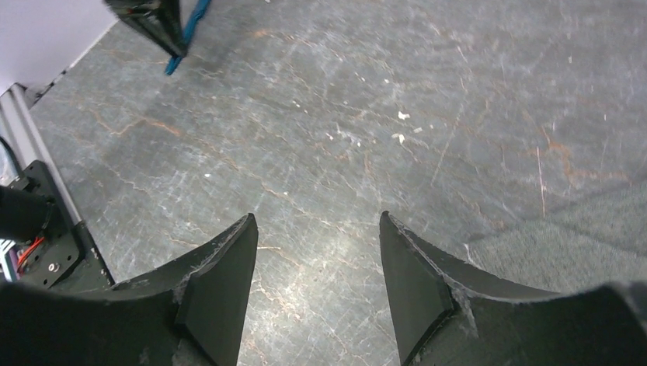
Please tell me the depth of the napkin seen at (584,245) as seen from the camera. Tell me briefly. Its depth is about 10.0 inches.
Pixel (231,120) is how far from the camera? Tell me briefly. About 15.9 inches.
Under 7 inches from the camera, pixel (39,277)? No
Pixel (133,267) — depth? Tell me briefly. The camera is 14.9 inches from pixel (133,267).
